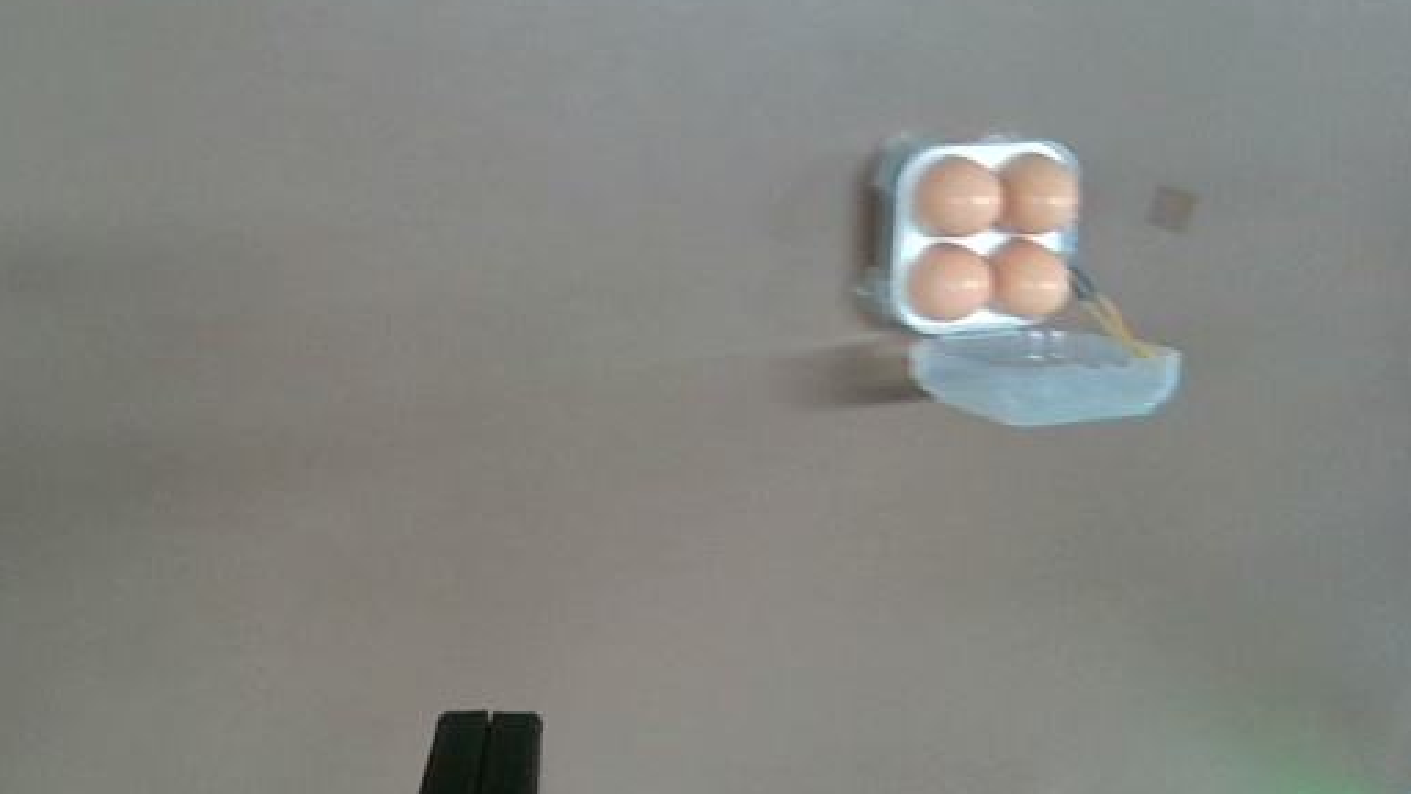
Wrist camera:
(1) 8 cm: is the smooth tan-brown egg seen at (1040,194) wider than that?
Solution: no
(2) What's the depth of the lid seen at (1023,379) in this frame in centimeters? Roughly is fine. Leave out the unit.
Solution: 51
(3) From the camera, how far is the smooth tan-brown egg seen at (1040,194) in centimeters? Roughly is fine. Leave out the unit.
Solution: 55
